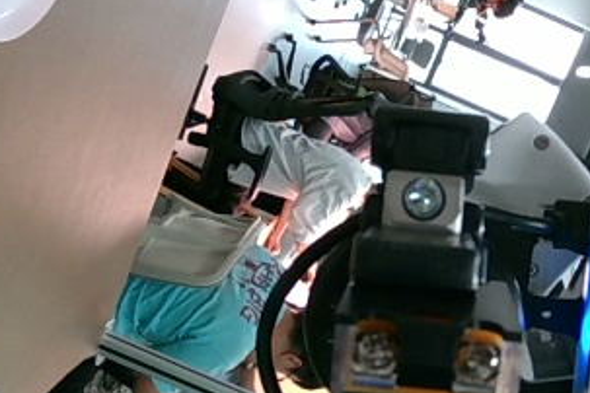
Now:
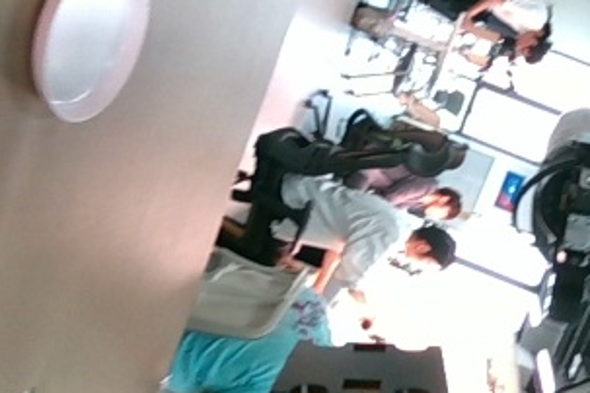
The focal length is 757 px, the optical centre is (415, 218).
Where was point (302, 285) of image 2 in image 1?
[256, 234]
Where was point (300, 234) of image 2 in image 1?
[258, 181]
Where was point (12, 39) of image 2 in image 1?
out of view
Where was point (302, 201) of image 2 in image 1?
[261, 146]
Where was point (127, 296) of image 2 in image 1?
[64, 235]
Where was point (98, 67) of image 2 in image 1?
out of view
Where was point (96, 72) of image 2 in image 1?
out of view
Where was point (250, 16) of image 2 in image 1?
out of view
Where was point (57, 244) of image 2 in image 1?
out of view
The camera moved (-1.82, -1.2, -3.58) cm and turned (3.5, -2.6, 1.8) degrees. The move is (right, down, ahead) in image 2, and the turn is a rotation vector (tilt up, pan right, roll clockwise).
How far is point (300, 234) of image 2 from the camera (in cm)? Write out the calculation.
Same point in image 1: (258, 181)
Lens distortion: small
Corrected for the turn = (258, 181) rotated by (-3.5, 2.6, -1.8) degrees = (293, 232)
Parallax in x = 293 - 300 = -7 px, too small to triangulate
Depth ≈ 309.1 cm
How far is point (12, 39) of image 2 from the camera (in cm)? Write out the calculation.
Same point in image 1: out of view, so can't triangulate
Depth ≈ 64.6 cm
